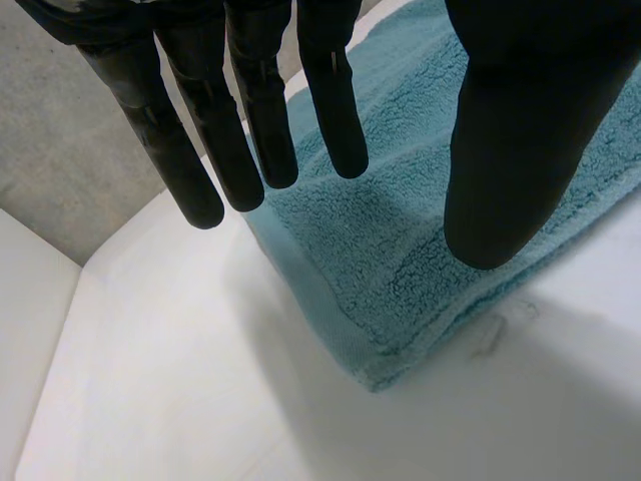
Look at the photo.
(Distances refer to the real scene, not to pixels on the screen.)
distance from the point at [71, 252] to the point at [255, 382] is roughly 54 centimetres
In this image, the point at [158, 353] is behind the point at [255, 382] by roughly 8 centimetres.
The actual distance between the point at [321, 461] and the point at [108, 360] is close to 23 centimetres.
The distance from the point at [20, 205] to the point at [569, 426] is 66 centimetres.
Relative to the camera, the point at [108, 360] sits at a depth of 29 centimetres.
Measured from the camera, the point at [321, 461] is 13 centimetres away.
Depth-wise, of the point at [20, 205] and the point at [569, 426], the nearer is the point at [569, 426].
The point at [71, 252] appears at a camera distance of 58 centimetres.
